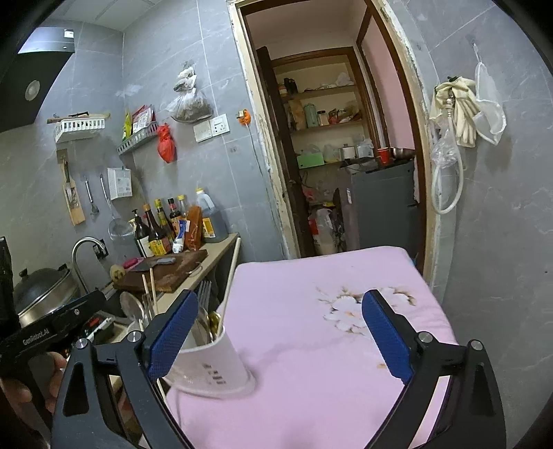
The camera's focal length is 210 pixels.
Is the point at (x=203, y=96) less than 50 cm out from the lens? Answer yes or no.
No.
What is the depth separation between the caddy at (x=211, y=366) and the point at (x=393, y=123), the farther of the two (cm)?
Depth difference is 114.5 cm.
